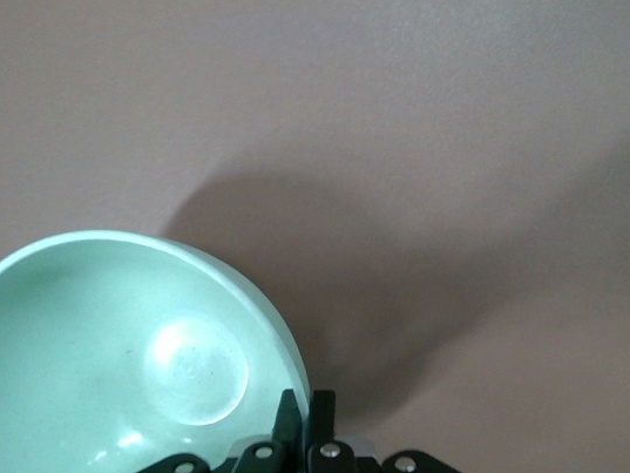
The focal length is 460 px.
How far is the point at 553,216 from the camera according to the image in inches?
7.04

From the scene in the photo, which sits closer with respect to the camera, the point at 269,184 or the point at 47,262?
the point at 47,262

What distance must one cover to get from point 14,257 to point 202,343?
0.076 m

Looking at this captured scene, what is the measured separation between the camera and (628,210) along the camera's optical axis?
0.567ft

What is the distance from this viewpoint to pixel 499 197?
182mm

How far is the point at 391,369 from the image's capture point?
20.5 centimetres

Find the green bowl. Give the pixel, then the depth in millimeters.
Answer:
[114,374], 190 millimeters

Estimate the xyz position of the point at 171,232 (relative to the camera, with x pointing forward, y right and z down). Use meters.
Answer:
(0.213, -0.066, -0.002)

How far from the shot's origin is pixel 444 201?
0.611 ft

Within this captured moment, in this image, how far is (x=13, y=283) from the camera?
0.150m

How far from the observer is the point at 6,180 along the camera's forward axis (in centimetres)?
22.5

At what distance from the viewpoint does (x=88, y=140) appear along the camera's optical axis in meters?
0.213

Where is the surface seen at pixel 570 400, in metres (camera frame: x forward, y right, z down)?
(0.191, 0.113, 0.072)

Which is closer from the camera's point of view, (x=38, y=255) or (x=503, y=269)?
(x=38, y=255)

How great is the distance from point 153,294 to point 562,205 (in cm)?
16.6

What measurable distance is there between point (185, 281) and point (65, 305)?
0.143 feet

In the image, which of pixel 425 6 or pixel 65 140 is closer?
pixel 425 6

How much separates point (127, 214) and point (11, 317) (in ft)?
0.235
